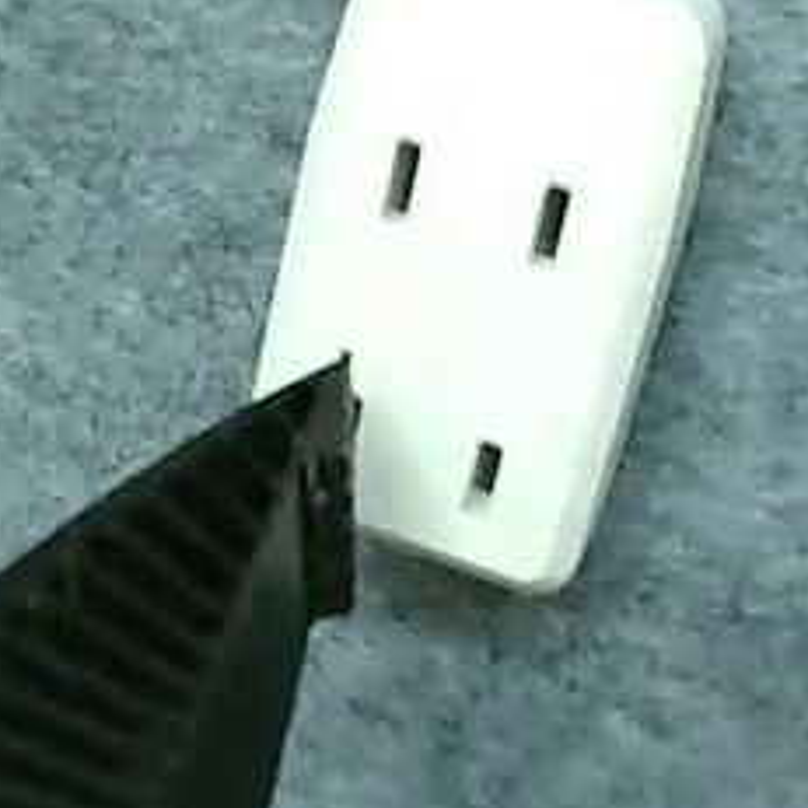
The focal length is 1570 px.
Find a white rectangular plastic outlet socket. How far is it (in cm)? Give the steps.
Location: (508, 229)
Endpoints: (300, 160), (676, 260)
Apparent span = √((676 - 300)² + (260 - 160)²) = 389 px
Real span ≈ 3.3 cm
Distance from the camera = focal length · real span / apparent span = 1570 · 3.3 / 389 = 13.3 cm
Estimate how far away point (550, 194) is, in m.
0.130
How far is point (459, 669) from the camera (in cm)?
15.5
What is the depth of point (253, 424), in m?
0.120
